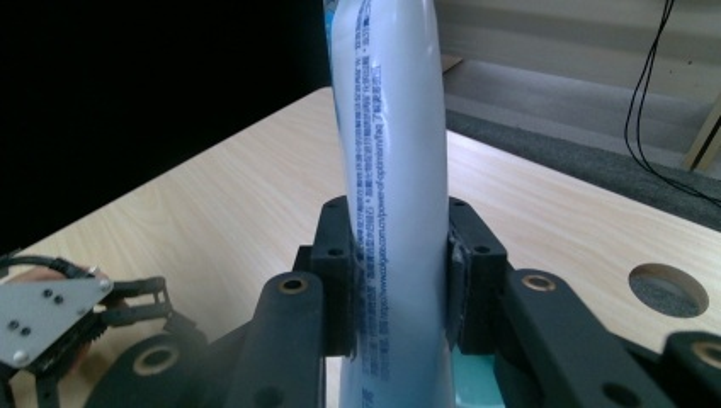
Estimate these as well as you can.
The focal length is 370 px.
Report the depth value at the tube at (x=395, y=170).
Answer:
8.2 cm
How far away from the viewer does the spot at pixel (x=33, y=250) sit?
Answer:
47.1 cm
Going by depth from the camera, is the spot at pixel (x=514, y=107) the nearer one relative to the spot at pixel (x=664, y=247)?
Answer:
No
